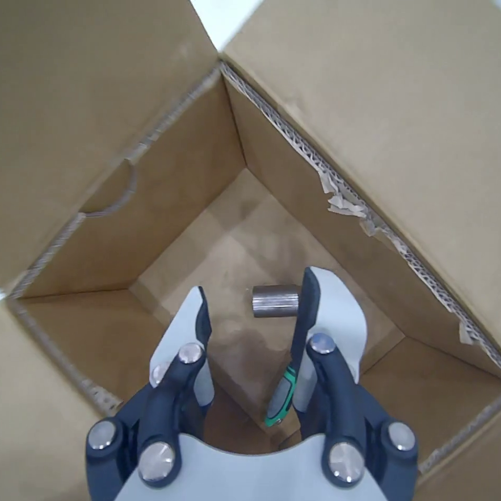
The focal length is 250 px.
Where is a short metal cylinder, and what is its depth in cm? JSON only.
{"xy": [276, 301], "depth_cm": 29.0}
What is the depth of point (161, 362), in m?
0.092
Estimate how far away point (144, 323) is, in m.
0.295
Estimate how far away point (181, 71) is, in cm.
14.6
